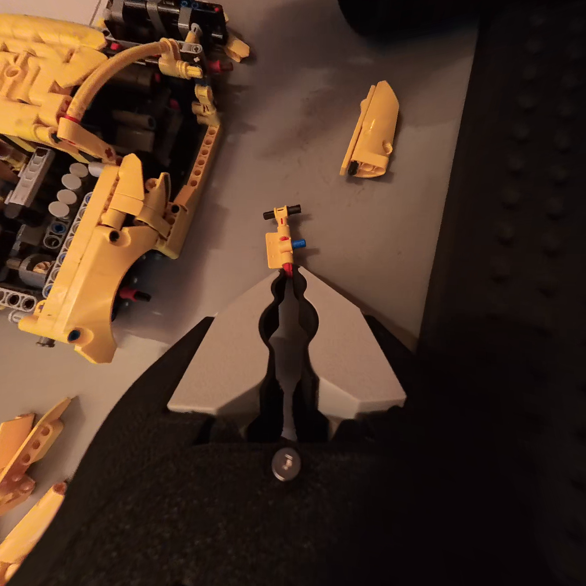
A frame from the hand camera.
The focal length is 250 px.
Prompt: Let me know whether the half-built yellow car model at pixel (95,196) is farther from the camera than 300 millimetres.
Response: no

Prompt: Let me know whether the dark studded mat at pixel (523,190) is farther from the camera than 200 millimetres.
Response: no

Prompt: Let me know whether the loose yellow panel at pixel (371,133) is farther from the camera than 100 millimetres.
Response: yes

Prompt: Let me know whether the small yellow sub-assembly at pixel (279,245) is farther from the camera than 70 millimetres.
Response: yes

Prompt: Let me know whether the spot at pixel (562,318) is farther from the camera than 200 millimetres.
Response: no

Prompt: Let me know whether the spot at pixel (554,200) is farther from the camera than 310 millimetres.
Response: no

